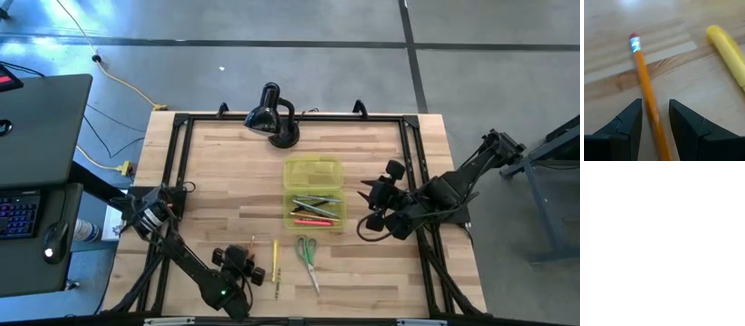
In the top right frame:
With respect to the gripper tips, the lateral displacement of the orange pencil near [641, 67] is 0.011 m to the left.
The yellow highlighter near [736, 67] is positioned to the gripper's right.
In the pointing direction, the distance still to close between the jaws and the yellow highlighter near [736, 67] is 0.006 m.
